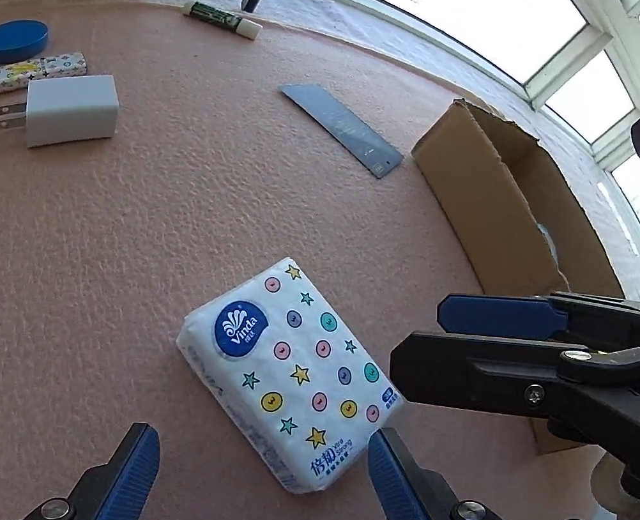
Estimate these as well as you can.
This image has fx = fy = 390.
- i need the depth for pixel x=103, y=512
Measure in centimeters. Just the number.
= 6
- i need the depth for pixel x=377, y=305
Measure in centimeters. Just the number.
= 20
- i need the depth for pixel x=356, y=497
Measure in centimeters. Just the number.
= 14
